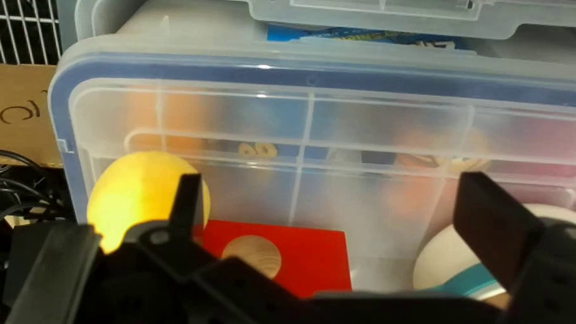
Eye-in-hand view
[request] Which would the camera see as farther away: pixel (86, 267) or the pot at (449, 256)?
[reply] the pot at (449, 256)
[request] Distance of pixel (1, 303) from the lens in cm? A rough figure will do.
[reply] 52 cm
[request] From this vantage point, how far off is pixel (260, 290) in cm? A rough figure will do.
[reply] 9 cm
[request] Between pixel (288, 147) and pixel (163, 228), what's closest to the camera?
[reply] pixel (163, 228)
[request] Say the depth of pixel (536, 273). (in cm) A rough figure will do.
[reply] 10 cm
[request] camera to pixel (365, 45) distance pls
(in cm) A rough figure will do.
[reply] 26 cm
